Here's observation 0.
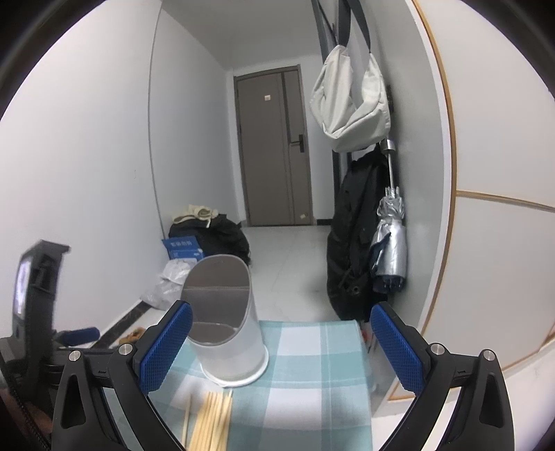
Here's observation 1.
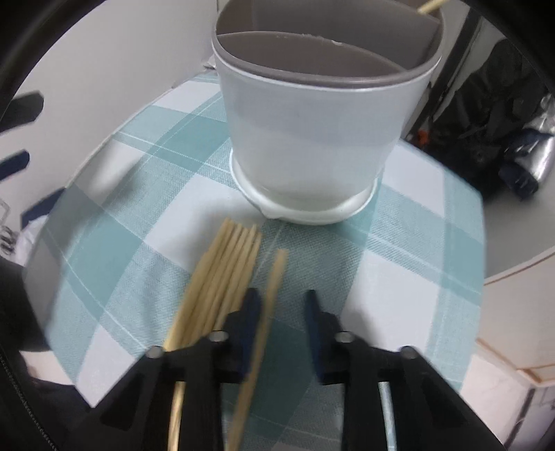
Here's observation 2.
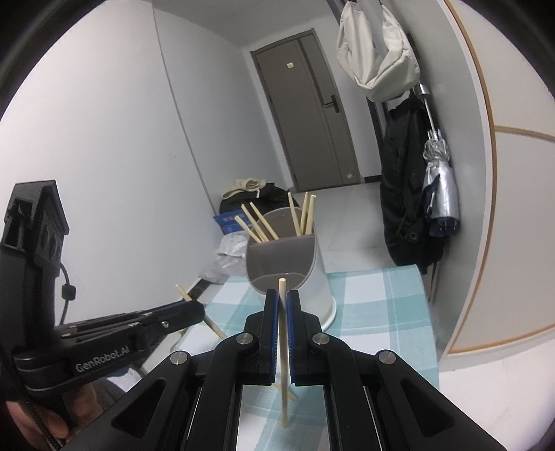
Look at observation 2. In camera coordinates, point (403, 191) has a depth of 43.2 cm.
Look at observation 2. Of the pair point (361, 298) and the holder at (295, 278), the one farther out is point (361, 298).
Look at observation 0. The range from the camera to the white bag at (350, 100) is 42.1 cm.
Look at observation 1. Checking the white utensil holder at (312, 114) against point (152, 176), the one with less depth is the white utensil holder at (312, 114).
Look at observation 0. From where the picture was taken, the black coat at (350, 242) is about 48.4 cm away.
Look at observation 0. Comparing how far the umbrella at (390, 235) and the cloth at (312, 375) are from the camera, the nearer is the cloth.
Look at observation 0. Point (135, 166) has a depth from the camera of 102.7 cm.
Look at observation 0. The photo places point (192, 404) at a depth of 22.6 cm.
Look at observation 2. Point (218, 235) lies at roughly 150.0 cm from the camera.
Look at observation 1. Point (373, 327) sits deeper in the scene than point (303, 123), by 5.1 cm.
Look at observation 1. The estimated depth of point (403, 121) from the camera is 7.5 cm.
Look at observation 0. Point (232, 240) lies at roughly 141.3 cm from the camera.
